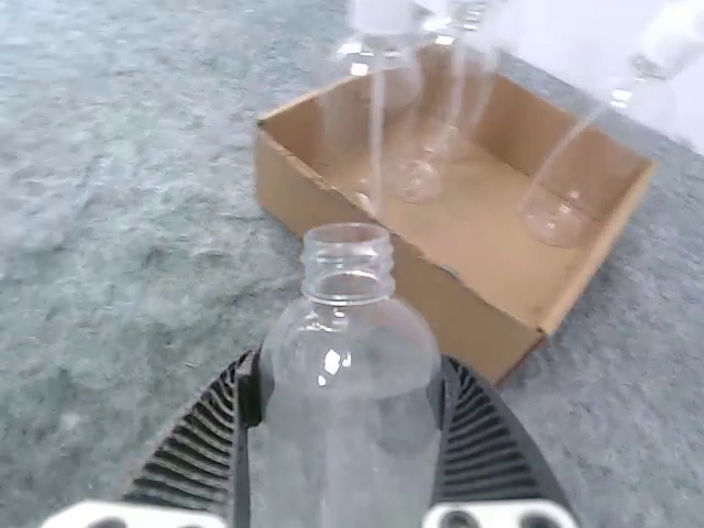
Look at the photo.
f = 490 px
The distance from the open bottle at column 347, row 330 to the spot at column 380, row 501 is 4.4 cm.
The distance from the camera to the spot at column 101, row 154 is 26.8 cm.
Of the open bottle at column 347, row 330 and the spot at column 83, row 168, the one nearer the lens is the open bottle at column 347, row 330.
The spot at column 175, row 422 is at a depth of 9.5 cm.
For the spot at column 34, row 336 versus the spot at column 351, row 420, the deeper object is the spot at column 34, row 336.
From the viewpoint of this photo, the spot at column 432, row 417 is 11.8 cm away.
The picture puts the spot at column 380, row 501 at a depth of 12.0 cm.
